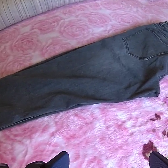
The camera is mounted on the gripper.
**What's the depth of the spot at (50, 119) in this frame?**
Somewhere near 383 millimeters.

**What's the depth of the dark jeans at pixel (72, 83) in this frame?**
Somewhere near 441 millimeters.

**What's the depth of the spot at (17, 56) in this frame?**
Somewhere near 522 millimeters.

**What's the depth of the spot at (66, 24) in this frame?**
Somewhere near 623 millimeters.

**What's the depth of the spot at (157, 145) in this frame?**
Somewhere near 334 millimeters.

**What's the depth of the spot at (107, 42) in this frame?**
Somewhere near 540 millimeters.

